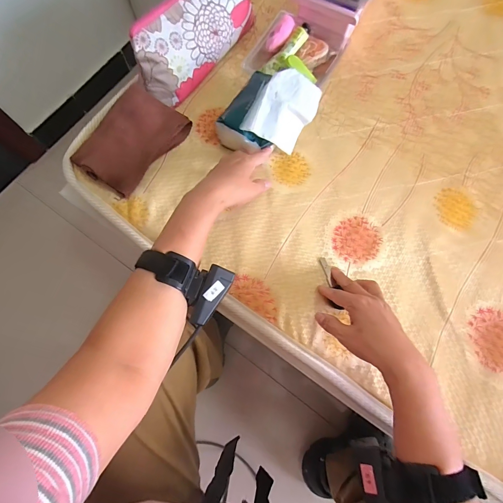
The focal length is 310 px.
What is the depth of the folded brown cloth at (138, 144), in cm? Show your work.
Opposite edges: (163, 103), (100, 181)
Real span ~ 15.2 cm
Span in pixels = sqrt((163 - 100)**2 + (181 - 103)**2) = 100 px
Distance = focal length * real span / span in pixels = 310 * 15.2 / 100 = 47.1 cm
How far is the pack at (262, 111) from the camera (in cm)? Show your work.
Opposite edges: (295, 69), (243, 150)
Real span ~ 14.5 cm
Span in pixels = sqrt((295 - 243)**2 + (150 - 69)**2) = 96 px
Distance = focal length * real span / span in pixels = 310 * 14.5 / 96 = 46.8 cm
